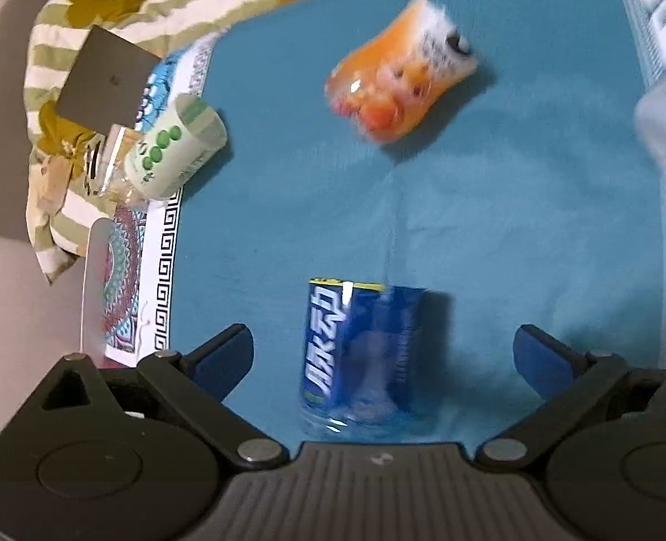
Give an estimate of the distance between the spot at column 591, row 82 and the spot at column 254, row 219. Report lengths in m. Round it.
About 0.26 meters
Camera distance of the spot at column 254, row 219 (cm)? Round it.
About 33 centimeters
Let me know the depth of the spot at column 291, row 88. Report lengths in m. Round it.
About 0.32 meters
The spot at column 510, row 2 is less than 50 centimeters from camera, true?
Yes
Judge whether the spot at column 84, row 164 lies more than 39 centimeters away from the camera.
Yes
